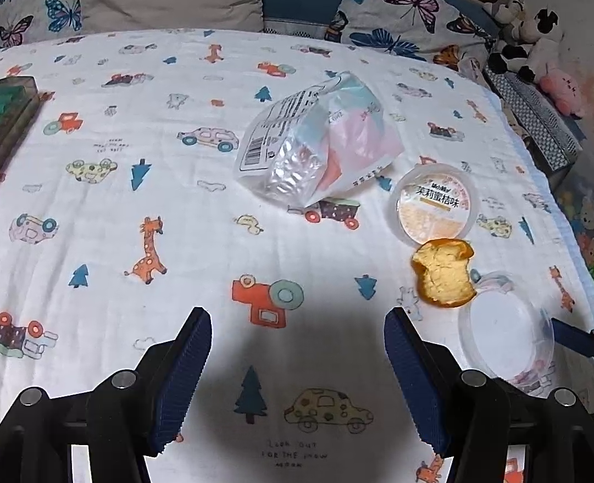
Estimate the camera's range to the cartoon-print sheet @ [87, 205]. Roughly is fine. Say it as you would aloud.

Two hundred twenty-two millimetres.

I need to know if the surface at [566, 189] is closer than 580 millimetres to the camera.

No.

Where along the depth axis is the surface at [38, 106], counting from the camera? Roughly is fine. Say it as you would aloud.

Two hundred sixty-nine millimetres.

Answer this for the image: the surface at [191, 55] closer to the camera than the surface at [366, 17]?

Yes.

How much farther from the camera is the surface at [158, 85] than the surface at [353, 440]? Roughly is fine. Say it as you would aloud.

One hundred forty-five millimetres.

distance from camera to the surface at [329, 371]? Roughly is fine. Say it as you would aloud.

One hundred ninety-one millimetres.

How long would a straight line from the surface at [366, 17] to the cartoon-print sheet @ [87, 205] be? Roughly is fine. Say it as you would aloud.

One thousand forty-four millimetres.

